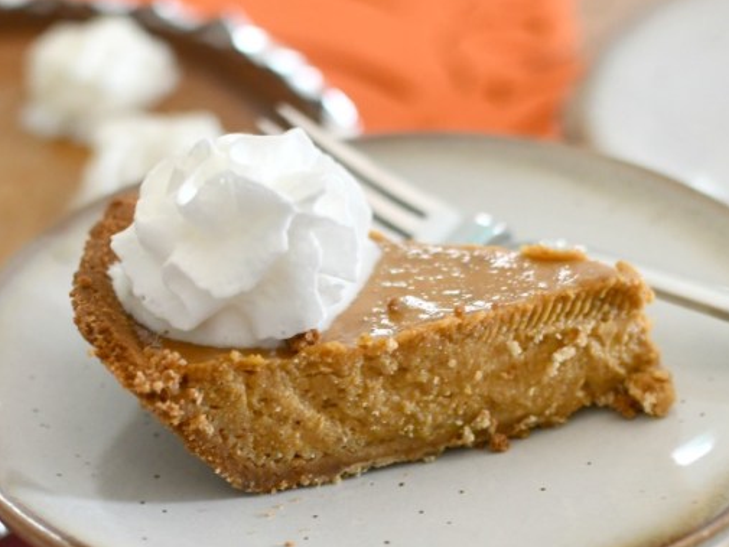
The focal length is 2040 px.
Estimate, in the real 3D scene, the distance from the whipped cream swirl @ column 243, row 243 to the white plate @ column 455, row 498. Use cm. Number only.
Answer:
6.7
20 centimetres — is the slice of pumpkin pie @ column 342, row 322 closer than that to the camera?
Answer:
No.
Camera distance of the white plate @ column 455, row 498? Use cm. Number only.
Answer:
40.9
